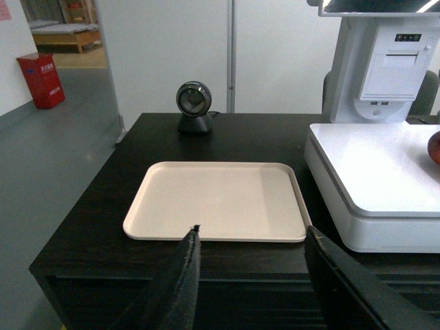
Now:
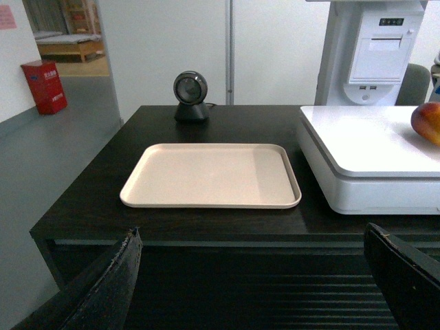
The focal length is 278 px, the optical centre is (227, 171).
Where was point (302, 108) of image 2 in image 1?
[312, 126]
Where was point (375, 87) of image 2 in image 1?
[387, 103]
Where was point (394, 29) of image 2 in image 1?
[410, 45]
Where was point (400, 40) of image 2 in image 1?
[416, 56]
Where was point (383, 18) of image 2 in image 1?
[400, 33]
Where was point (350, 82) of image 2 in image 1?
[361, 98]
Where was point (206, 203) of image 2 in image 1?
[214, 237]
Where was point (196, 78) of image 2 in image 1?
[199, 89]
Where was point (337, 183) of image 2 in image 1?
[352, 220]
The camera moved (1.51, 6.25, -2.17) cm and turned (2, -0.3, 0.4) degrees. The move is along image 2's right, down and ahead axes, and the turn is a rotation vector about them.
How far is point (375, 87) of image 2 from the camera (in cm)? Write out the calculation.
In image 1: (387, 103)
Lens distortion: small
Without the rotation = (387, 103) rotated by (-2, 0.3, -0.4) degrees = (387, 112)
Parallax in y = 112 - 87 = 25 px
Pixels from centre = 112 - 171 = -59 px
Depth = (focal length * move down - pixels from centre * move ahead) / parallax = (278 * 6.25 - (-59) * (-2.17)) / 25 = (1737.5 - 128.03) / 25 = 1609.47 / 25 = 64.4 cm
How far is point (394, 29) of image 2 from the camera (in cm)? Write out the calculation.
In image 1: (410, 45)
Lens distortion: small
Without the rotation = (410, 45) rotated by (-2, 0.3, -0.4) degrees = (408, 55)
Parallax in y = 55 - 29 = 26 px
Pixels from centre = 55 - 171 = -116 px
Depth = (focal length * move down - pixels from centre * move ahead) / parallax = (278 * 6.25 - (-116) * (-2.17)) / 26 = (1737.5 - 251.72) / 26 = 1485.78 / 26 = 57.1 cm
